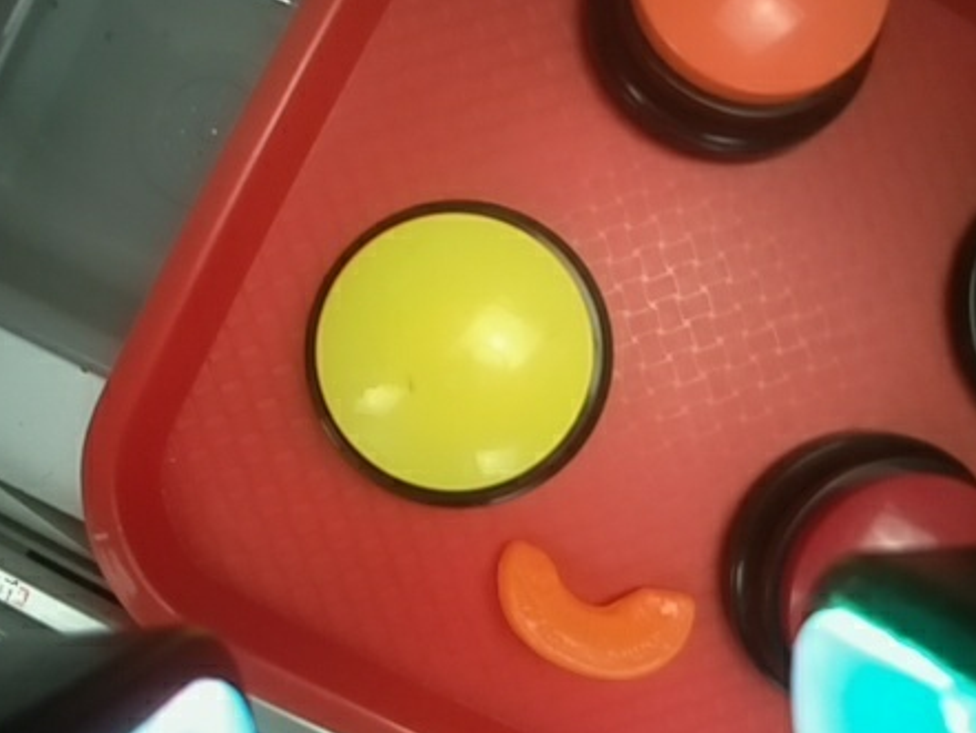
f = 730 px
Q: Is the red tray or is the yellow button the farther one from the camera? Answer in a sentence.
A: The more distant is the red tray.
Q: What's the minimum gripper opening that fits around the yellow button? Measure in cm. Tell me briefly.
A: Around 7.6 centimetres across.
Q: Roughly how far is the red tray at (x=217, y=419) from the yellow button at (x=457, y=348) in the actual scene? Measure in cm. Tell me briefly.
A: About 8.3 centimetres.
